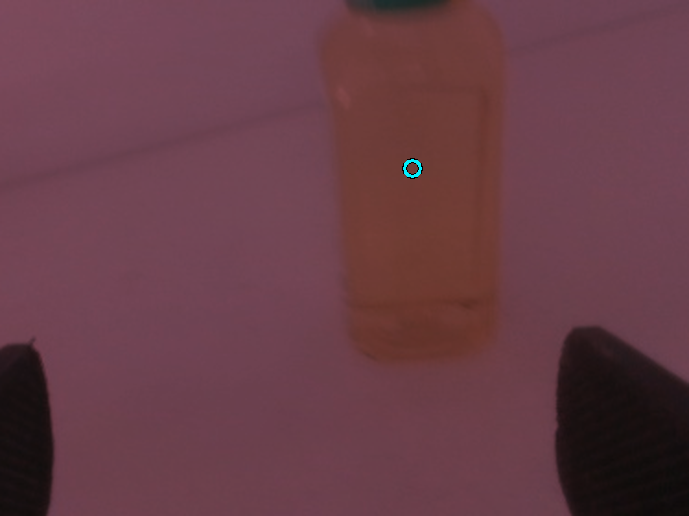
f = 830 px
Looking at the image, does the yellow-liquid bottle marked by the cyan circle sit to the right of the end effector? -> Yes.
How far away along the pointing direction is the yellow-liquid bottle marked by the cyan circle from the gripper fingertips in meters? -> 0.166 m.
